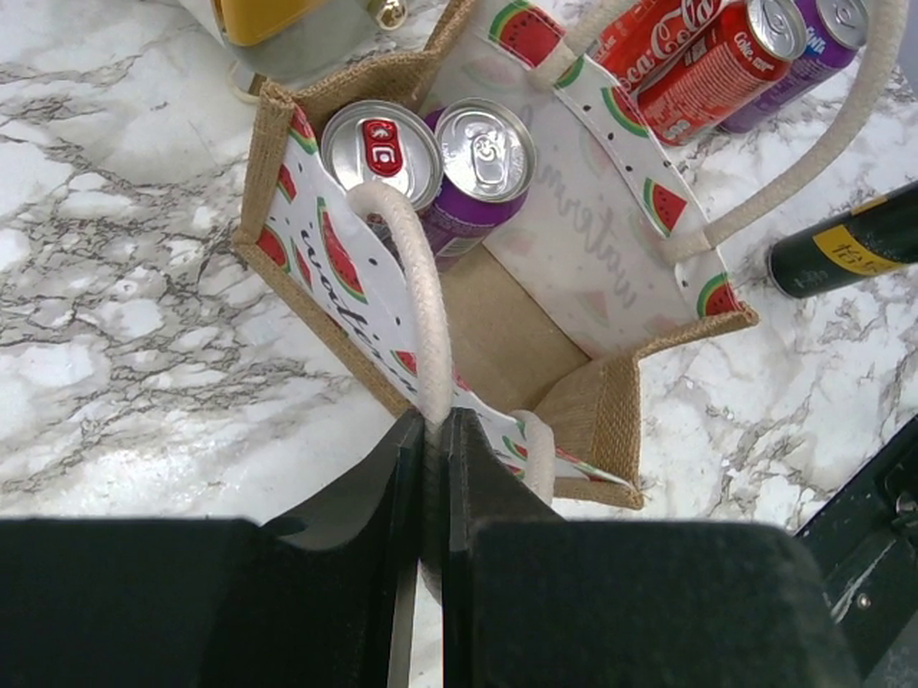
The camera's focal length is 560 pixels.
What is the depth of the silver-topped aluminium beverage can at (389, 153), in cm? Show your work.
Actual size: about 5.0 cm
Edges: (324, 131), (442, 171)
Apparent size = sqrt((442 - 324)^2 + (171 - 131)^2) = 125 px
Depth = focal length * actual size / apparent size = 560 * 5.0 / 125 = 22.4 cm
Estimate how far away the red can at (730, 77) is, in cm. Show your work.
Actual size: about 5.8 cm
Edges: (700, 34), (747, 101)
Apparent size = sqrt((747 - 700)^2 + (101 - 34)^2) = 82 px
Depth = focal length * actual size / apparent size = 560 * 5.8 / 82 = 39.6 cm
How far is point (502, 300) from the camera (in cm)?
38.8
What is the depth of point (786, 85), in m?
0.437
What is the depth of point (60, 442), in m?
0.284
